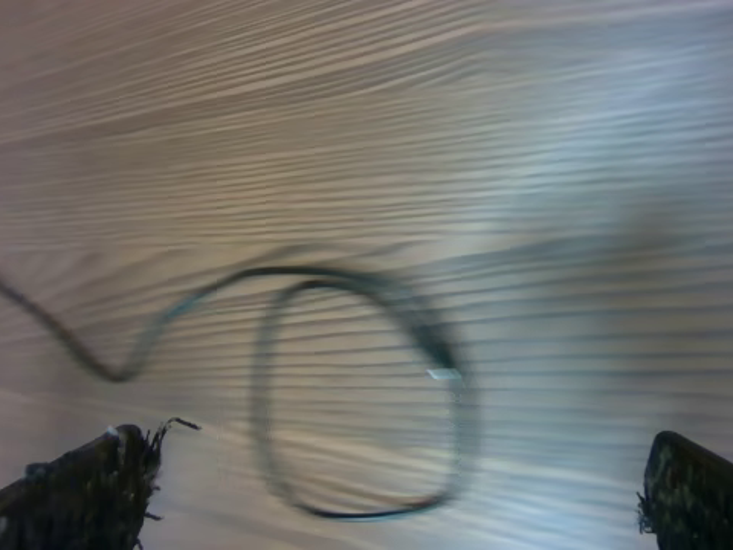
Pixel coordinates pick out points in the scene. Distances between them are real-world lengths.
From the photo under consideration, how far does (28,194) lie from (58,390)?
0.164 meters

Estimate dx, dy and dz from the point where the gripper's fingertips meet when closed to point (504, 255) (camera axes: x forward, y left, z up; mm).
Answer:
(152, -62, 44)

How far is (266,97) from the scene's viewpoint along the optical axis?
0.299 meters

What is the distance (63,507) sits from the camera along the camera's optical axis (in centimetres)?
7.2

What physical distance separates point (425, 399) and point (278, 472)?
0.415ft

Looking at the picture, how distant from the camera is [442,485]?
0.283 metres

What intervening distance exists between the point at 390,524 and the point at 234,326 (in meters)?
0.161

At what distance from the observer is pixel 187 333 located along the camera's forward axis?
1.179 ft

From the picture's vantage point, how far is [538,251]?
238 millimetres

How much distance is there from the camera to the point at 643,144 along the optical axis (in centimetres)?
21.0

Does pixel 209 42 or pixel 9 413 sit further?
pixel 9 413

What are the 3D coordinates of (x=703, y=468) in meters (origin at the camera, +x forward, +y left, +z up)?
(0.074, -0.053, -0.031)

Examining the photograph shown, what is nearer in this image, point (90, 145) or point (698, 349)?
point (698, 349)

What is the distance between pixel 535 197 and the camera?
23.5 cm

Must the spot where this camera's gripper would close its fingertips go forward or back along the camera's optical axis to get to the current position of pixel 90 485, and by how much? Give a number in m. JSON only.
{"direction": "back", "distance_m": 0.017}

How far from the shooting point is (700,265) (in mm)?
206

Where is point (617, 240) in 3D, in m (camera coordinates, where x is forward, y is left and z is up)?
(0.221, -0.117, 0.016)

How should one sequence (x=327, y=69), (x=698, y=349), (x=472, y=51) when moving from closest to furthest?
(x=698, y=349) < (x=472, y=51) < (x=327, y=69)

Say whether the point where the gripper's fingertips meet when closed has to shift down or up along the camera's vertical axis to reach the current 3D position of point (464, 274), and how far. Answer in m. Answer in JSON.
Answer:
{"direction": "up", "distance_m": 0.035}

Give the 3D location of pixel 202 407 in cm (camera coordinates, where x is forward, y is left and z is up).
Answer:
(36.3, 11.6, -9.4)

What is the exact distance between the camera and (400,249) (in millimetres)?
273

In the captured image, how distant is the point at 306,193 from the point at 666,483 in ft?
0.804

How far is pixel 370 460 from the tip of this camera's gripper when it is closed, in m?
0.223

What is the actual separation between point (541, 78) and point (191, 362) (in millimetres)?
290

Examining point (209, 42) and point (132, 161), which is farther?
point (132, 161)

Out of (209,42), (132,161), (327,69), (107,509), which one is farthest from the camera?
(132,161)

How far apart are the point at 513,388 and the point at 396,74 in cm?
17.6
